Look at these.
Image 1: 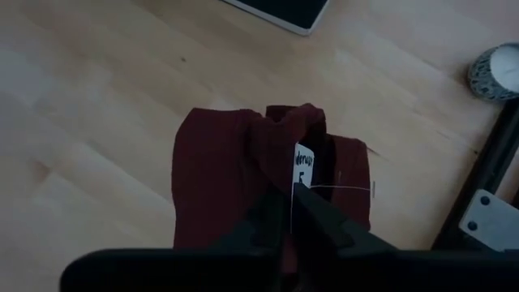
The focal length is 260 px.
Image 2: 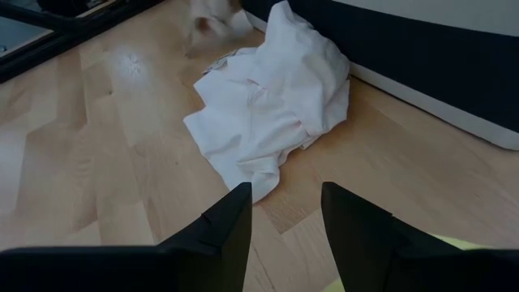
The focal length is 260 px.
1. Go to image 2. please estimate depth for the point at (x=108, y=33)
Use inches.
About 19.9in
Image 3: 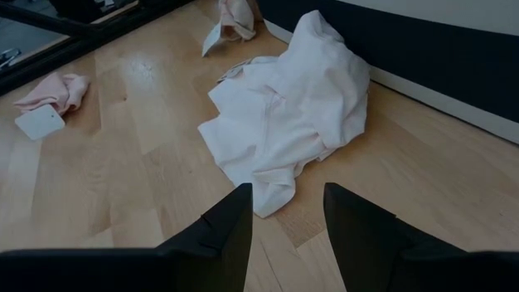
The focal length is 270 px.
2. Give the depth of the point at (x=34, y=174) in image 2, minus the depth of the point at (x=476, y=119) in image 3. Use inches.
3.9in
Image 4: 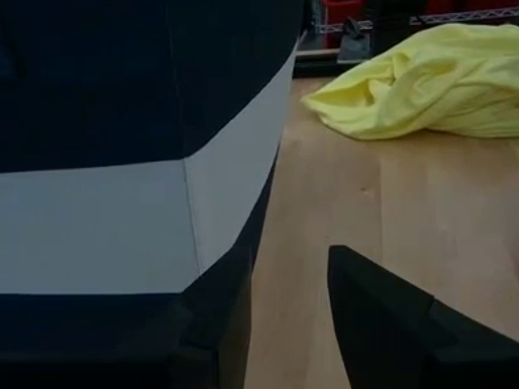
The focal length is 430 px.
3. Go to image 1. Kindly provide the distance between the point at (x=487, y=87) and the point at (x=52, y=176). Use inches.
About 19.5in
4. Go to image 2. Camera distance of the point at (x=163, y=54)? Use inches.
About 15.6in
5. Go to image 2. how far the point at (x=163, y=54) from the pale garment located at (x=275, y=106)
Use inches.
About 10.5in
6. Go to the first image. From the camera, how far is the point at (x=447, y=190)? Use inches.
About 11.8in
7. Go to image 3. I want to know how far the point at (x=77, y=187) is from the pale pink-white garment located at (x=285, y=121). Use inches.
About 9.2in
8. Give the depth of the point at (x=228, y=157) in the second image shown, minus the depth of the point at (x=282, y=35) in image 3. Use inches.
-4.9in
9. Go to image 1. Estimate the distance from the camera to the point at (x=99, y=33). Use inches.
About 12.3in
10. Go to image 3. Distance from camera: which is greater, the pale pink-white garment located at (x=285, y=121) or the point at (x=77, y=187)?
The point at (x=77, y=187)
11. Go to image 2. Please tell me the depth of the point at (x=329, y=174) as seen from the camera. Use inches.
About 8.1in
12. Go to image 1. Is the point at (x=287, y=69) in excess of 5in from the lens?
Yep
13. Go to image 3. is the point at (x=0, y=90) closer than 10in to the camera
Nope
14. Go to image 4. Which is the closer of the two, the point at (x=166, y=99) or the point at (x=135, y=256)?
The point at (x=166, y=99)
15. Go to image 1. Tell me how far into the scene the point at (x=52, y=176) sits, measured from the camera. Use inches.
About 11.4in
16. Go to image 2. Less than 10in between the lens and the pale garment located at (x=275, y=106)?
Yep
